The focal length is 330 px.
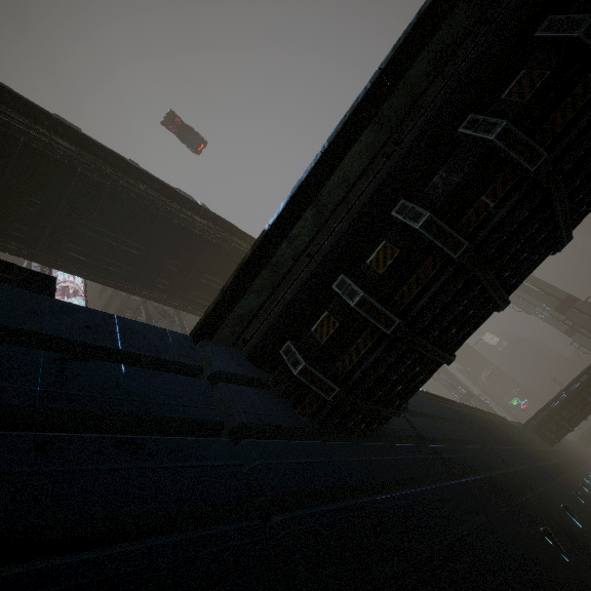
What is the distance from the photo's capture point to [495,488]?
8.50 meters

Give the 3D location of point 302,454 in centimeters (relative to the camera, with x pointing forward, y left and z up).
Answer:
(441, -9, -214)

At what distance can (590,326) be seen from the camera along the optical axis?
3397cm

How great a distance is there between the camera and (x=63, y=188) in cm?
1262

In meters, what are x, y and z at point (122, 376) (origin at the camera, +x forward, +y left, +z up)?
(3.49, 1.86, -0.87)

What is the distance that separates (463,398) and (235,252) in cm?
4497

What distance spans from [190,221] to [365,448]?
44.4 ft

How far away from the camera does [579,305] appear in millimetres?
35109

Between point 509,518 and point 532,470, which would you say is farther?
point 532,470

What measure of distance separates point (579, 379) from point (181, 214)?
3157 centimetres

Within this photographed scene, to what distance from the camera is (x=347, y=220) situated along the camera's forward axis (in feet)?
16.5

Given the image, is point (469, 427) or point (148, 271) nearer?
point (469, 427)

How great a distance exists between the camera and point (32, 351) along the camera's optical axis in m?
3.02

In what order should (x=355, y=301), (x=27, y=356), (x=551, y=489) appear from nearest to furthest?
(x=27, y=356) < (x=355, y=301) < (x=551, y=489)

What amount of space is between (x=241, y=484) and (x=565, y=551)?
33.1ft

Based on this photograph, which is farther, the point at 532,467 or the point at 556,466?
the point at 556,466

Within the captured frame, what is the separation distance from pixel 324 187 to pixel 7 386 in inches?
172

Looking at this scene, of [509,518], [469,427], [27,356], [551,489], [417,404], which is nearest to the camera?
[27,356]

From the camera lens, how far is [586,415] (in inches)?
991

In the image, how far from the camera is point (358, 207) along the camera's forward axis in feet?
16.3

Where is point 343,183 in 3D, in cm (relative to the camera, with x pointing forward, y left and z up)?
(516, -74, 175)

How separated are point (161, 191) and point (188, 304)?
625cm

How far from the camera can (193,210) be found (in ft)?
53.6
